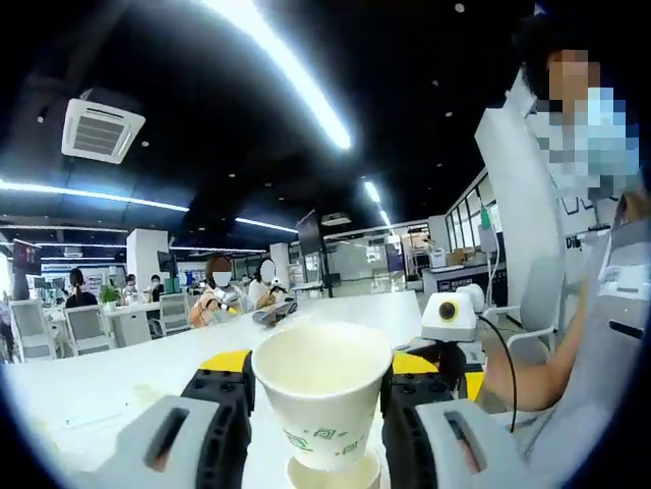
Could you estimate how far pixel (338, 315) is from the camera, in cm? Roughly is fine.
119
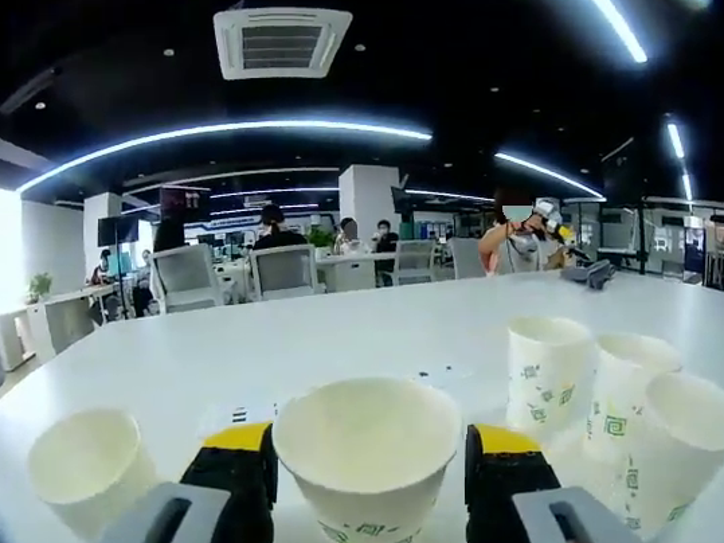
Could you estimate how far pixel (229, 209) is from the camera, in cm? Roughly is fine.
581
